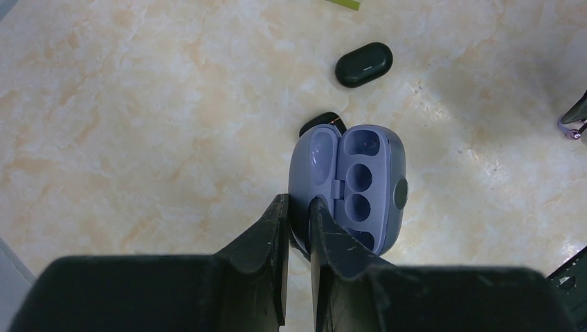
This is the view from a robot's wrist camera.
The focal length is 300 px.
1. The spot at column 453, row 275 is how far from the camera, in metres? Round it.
The camera is 0.03m from the spot at column 453, row 275.
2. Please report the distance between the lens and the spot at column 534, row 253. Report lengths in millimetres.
That's 348mm.
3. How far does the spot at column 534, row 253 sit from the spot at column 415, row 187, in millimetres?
Best guess: 158mm.
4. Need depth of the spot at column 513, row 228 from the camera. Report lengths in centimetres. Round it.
Around 35cm.
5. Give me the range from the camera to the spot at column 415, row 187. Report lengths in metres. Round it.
Close to 0.36m.
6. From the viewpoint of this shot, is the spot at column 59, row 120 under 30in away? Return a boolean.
true
